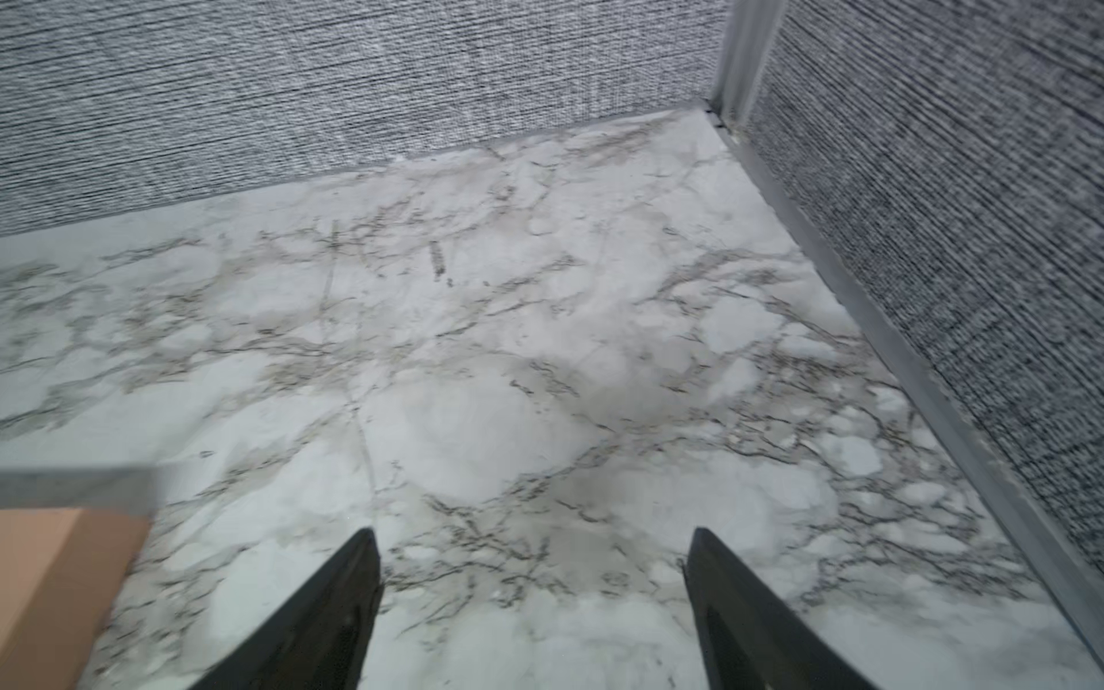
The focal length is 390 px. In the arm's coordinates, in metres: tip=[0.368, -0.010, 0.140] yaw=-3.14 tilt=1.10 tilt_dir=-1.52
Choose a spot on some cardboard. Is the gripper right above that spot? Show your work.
Cardboard: pixel (78, 587)
Where the gripper would land: (563, 601)
Gap right in the image ~ -0.267 m
Gap up in the image ~ 0.003 m
Image right, in the arm's axes = (cos(yaw), sin(yaw)) = (cos(-3.14), sin(-3.14)) = (-1.000, -0.002)
Image up, in the arm's axes = (-sin(yaw), cos(yaw)) = (0.002, -1.000)
Move = gap right * image right + gap up * image up = -0.267 * (-1.000, -0.002) + 0.003 * (0.002, -1.000) = (0.267, -0.002) m
Target = tip + move = (0.368, -0.010) + (0.267, -0.002) = (0.635, -0.012) m
Length of the move = sqrt(0.267**2 + (-0.002)**2) = 0.267 m
Lined up (within 0.02 m)? 0.267 >= 0.02, so no
